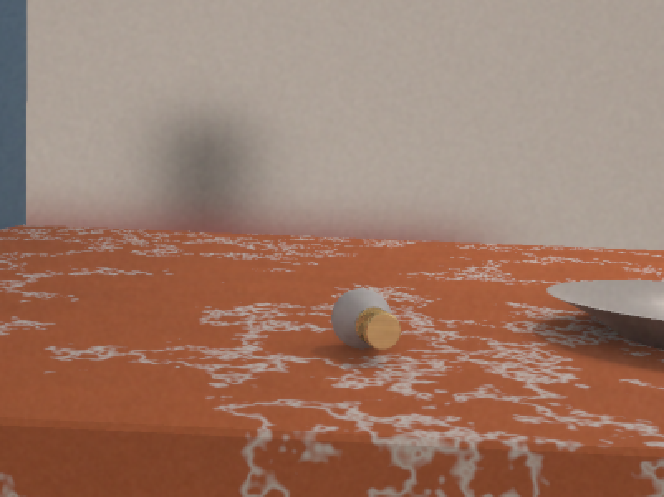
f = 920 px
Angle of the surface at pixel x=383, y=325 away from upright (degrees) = 1
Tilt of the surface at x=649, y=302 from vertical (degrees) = 67
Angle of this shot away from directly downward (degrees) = 85
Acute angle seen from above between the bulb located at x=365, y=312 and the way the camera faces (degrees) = 14
